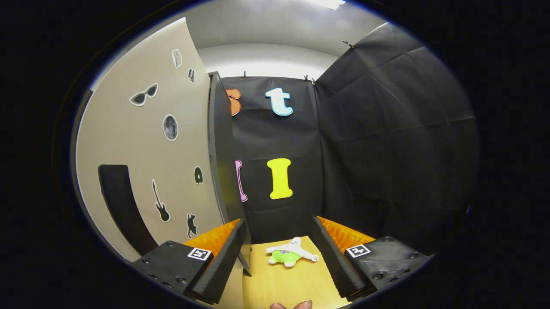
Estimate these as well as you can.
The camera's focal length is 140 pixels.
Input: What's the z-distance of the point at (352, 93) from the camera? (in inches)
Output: 23.7 inches.
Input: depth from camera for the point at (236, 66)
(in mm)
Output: 894 millimetres.
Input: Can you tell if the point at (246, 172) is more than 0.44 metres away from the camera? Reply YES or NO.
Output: YES.
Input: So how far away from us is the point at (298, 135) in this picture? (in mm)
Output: 970 millimetres.
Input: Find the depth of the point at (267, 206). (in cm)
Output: 86.6 centimetres.
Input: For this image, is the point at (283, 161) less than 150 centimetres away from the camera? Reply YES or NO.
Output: YES.
